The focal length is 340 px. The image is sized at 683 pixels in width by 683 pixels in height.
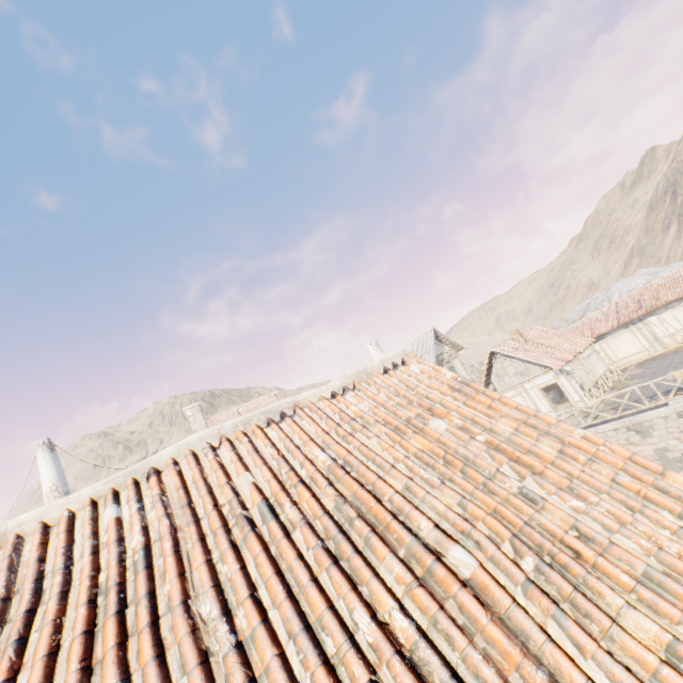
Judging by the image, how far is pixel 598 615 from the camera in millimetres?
2062

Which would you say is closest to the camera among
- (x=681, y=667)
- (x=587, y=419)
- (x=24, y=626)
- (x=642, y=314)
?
(x=681, y=667)

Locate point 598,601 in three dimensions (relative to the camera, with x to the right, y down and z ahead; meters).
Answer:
(1.63, 1.65, 2.17)

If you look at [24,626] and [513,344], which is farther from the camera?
[513,344]

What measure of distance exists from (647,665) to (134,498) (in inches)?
152

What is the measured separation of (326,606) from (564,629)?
4.74ft

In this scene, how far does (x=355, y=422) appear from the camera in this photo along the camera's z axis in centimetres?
395

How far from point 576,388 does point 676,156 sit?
3181 inches

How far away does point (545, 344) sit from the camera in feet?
78.4

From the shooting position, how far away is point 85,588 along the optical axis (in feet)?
8.17

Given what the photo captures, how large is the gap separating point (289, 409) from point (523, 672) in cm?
311

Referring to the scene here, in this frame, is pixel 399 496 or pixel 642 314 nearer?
pixel 399 496

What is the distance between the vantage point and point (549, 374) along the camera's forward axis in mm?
21547

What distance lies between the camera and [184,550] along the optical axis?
9.04ft

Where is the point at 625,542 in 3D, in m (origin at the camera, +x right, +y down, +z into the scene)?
(2.07, 1.46, 2.48)

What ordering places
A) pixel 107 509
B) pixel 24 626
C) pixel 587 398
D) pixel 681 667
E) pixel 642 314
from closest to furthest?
pixel 681 667 → pixel 24 626 → pixel 107 509 → pixel 587 398 → pixel 642 314

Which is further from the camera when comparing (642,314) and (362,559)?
(642,314)

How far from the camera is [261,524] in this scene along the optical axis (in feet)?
9.52

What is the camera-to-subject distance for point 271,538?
277 centimetres

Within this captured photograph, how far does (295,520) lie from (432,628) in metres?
1.24

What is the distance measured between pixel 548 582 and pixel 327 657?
151cm

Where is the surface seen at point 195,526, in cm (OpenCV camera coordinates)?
(-124, 157, 290)

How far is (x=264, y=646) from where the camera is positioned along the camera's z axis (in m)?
2.09
